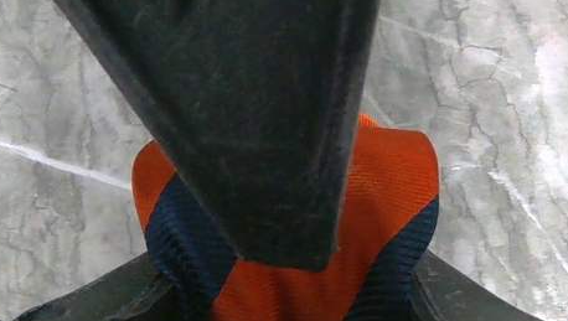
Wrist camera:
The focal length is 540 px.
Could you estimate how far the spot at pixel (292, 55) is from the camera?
I'd estimate 6.3 cm.

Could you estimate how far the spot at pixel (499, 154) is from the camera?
I'd estimate 15.5 cm.

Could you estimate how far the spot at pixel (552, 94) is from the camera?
I'd estimate 15.6 cm.

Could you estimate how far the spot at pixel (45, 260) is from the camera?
I'd estimate 16.2 cm.

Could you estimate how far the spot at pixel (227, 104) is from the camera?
I'd estimate 6.6 cm.

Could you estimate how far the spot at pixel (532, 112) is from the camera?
I'd estimate 15.6 cm.

